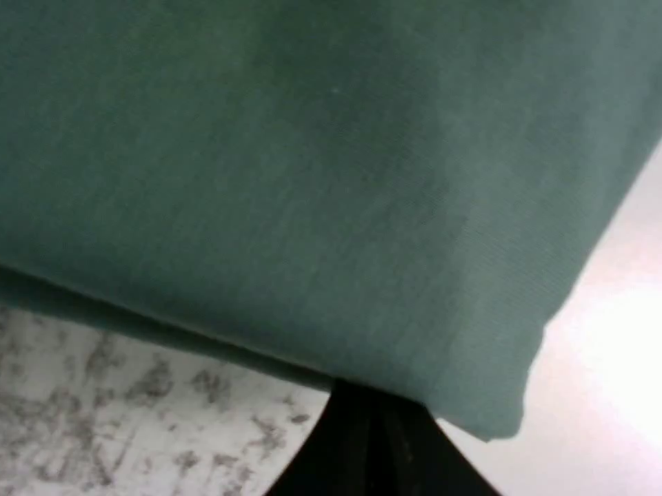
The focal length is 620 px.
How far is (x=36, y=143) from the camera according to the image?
0.328 ft

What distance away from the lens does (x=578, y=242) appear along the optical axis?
0.127 m

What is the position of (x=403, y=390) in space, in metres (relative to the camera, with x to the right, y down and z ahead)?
(0.013, 0.026, 0.114)

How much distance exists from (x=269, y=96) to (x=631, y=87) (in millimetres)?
71

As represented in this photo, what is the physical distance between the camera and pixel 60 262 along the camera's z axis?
0.104 m

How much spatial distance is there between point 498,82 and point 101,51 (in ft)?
0.220

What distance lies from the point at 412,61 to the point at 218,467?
0.281 ft

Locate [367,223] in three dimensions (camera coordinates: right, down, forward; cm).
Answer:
(0.7, -0.4, 11.1)

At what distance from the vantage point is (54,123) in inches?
3.94

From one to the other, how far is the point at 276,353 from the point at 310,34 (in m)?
0.057

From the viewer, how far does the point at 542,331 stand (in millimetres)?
131

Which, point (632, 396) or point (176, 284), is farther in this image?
point (632, 396)

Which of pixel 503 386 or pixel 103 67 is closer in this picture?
pixel 103 67

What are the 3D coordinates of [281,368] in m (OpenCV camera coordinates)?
(-0.010, 0.024, 0.123)

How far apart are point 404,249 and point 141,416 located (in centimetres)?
5.9

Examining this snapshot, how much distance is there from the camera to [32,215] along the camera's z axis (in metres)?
0.101

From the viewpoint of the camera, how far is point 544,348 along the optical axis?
134mm

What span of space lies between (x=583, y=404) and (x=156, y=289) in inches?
3.78

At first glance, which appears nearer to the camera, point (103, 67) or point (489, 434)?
point (103, 67)

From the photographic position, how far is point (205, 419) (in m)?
0.122

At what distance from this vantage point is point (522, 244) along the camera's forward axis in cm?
12.1
